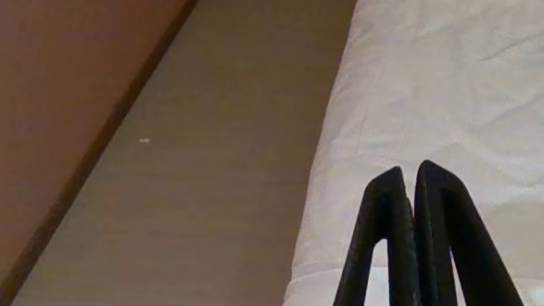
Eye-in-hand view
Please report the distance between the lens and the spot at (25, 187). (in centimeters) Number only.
136.3

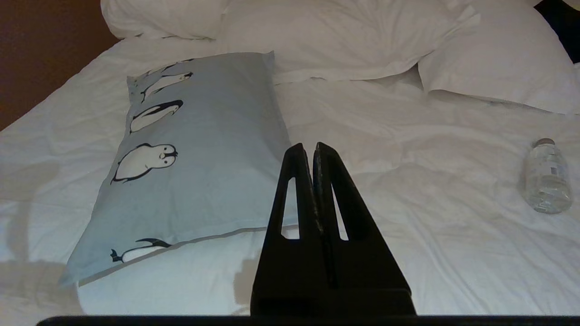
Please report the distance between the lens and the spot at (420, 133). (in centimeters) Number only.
70.5

